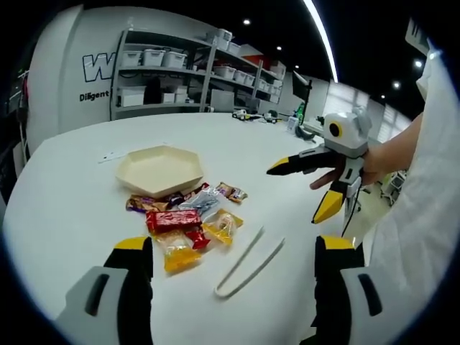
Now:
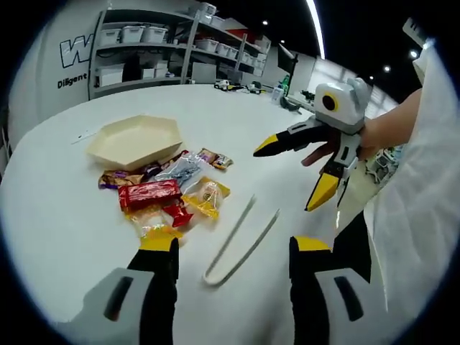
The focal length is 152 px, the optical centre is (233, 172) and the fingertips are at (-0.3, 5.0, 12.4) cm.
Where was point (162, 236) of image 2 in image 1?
[184, 256]
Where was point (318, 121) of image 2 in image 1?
[326, 148]
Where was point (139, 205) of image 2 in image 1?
[165, 229]
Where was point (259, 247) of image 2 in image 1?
[265, 269]
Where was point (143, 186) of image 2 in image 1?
[168, 213]
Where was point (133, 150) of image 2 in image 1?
[159, 180]
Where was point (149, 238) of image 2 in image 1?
[173, 257]
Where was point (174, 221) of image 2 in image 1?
[194, 244]
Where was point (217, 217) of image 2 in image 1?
[230, 243]
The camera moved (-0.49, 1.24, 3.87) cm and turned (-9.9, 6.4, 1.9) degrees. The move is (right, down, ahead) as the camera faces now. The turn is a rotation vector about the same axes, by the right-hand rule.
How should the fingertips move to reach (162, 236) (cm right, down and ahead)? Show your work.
In image 1: (184, 256)
Lens distortion: too large to triangulate
Estimated depth: about 13.9 cm
Right of the camera: about -7.5 cm
Down from the camera: about 6.9 cm
From the fingertips = (right, down, depth) - fingertips = (-7.5, 6.9, 13.9) - (-0.3, 5.0, 12.4) = (-7.2, 1.9, 1.5) cm
Would closing now pinch that exact spot? no
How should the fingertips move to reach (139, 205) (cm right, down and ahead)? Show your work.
In image 1: (165, 229)
Lens distortion: too large to triangulate
Estimated depth: about 15.9 cm
Right of the camera: about -11.5 cm
Down from the camera: about 4.1 cm
From the fingertips = (right, down, depth) - fingertips = (-11.5, 4.1, 15.9) - (-0.3, 5.0, 12.4) = (-11.2, -0.9, 3.5) cm
Would closing now pinch that exact spot? no
